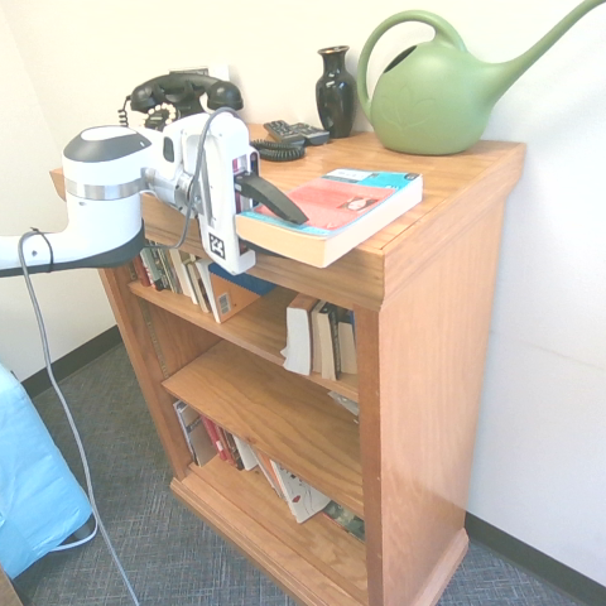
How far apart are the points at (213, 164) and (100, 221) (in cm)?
17.1
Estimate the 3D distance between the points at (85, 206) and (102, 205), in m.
0.023
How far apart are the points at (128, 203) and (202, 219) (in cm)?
9.6
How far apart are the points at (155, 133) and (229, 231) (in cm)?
18.5
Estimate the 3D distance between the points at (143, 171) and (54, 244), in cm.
14.6
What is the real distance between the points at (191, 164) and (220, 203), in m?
0.058
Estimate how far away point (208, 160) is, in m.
0.569
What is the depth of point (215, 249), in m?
0.664
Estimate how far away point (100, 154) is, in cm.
59.0
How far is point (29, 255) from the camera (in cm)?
60.1
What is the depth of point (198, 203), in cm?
62.6
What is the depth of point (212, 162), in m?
0.565
